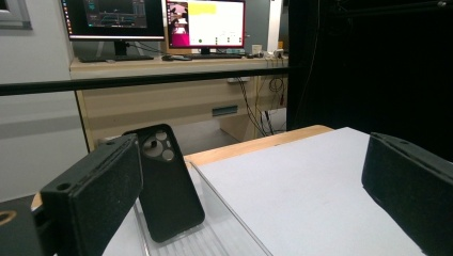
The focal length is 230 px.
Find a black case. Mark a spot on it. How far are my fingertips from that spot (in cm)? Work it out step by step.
Where the fingertips would meet: at (246, 143), depth ≈ 11.4 cm
Black case: at (173, 212), depth ≈ 32.7 cm
Forward = object depth − fingertip depth = 32.7 − 11.4 = 21.3 cm
Right of the fingertips ≈ -8.5 cm
Down from the fingertips ≈ 11.3 cm
Distance = √(forward² + right² + down²) = √(21.3² + (-8.5)² + 11.3²) = 25.6 cm
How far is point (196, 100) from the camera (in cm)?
160.3
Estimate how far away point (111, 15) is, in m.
1.529
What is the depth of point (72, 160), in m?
1.307
